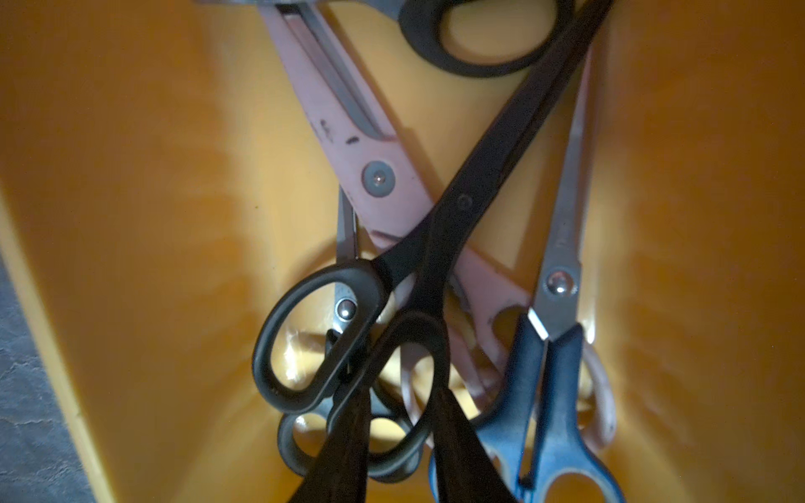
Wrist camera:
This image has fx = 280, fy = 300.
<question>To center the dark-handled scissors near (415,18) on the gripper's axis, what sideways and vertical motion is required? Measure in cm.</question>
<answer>The move is 0.5 cm to the right and 10.9 cm up.</answer>
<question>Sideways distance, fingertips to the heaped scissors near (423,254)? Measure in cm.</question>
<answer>0.8 cm to the right, approximately.</answer>
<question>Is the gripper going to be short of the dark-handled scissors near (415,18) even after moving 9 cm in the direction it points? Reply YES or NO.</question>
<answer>NO</answer>
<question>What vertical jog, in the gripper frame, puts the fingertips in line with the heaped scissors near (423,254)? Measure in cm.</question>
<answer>Just 4.3 cm up.</answer>
